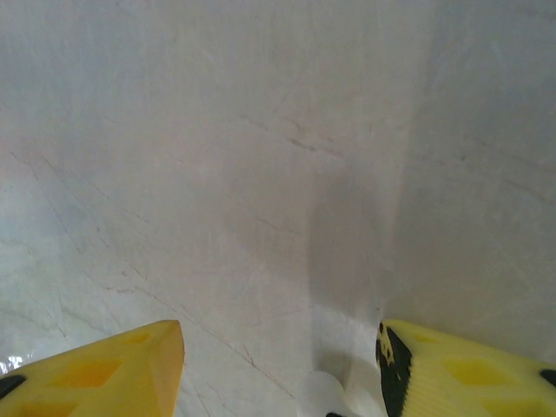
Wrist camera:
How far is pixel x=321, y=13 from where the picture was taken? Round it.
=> 3 in
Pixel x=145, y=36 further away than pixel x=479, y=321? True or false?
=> true
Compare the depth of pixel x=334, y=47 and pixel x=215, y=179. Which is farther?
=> pixel x=215, y=179
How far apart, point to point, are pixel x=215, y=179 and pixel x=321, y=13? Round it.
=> 2 in
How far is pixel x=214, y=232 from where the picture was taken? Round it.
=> 5 in
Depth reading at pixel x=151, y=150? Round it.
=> 5 in
